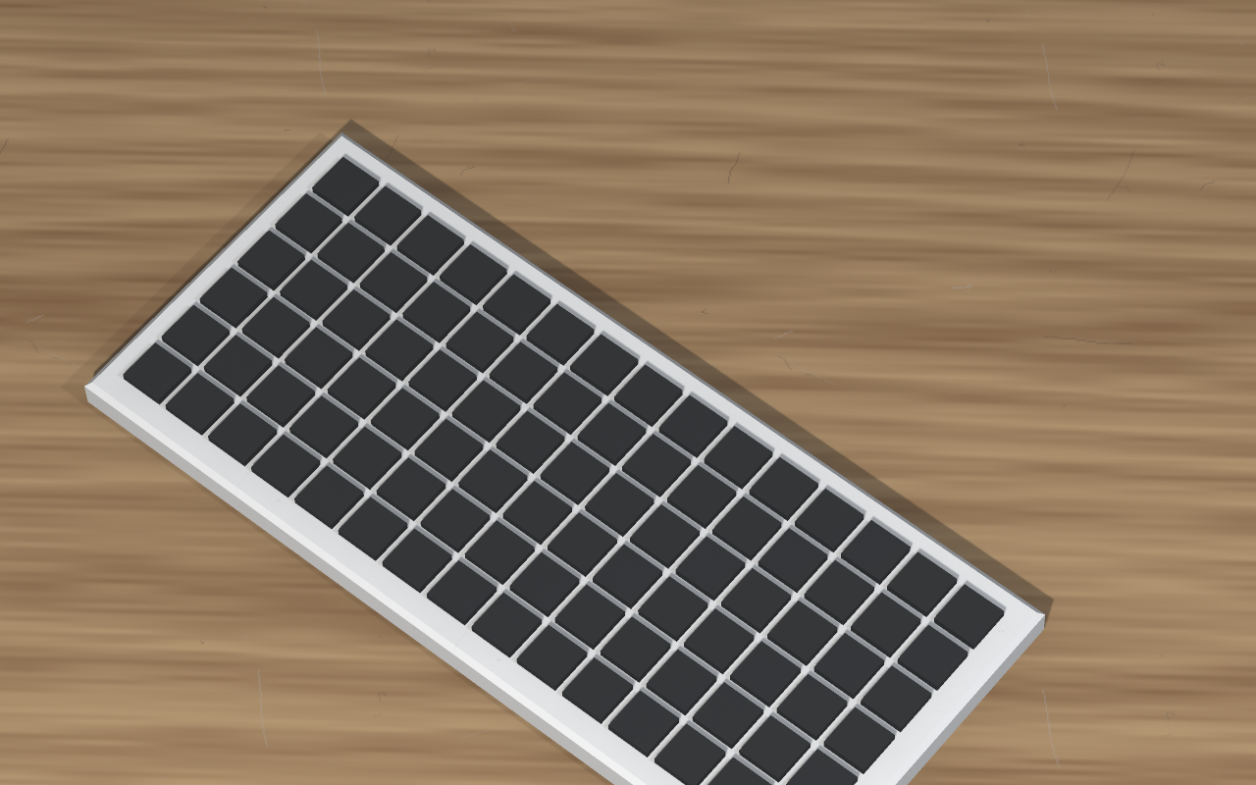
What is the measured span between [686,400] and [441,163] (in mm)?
137

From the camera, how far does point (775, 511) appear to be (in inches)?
63.53

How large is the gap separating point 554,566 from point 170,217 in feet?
0.657

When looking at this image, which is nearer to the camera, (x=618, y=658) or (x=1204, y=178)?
(x=618, y=658)

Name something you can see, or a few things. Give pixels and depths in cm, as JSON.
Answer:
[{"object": "keyboard", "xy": [556, 499], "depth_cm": 161.6}]

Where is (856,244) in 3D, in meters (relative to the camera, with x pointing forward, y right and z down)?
(1.684, 0.077, -0.050)

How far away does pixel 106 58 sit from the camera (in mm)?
1733

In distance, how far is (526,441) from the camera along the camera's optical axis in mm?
1627

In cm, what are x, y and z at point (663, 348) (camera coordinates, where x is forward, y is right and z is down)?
(166.4, 1.2, -1.5)

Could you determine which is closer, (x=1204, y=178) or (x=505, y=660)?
(x=505, y=660)

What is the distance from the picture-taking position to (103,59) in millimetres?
1732

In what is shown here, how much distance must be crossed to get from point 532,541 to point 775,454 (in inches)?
3.36

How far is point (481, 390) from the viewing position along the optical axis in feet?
5.374

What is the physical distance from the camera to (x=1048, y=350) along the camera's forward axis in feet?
5.446

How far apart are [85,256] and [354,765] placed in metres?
0.218

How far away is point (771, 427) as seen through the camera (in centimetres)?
163.3

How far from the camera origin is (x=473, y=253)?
1.666 meters
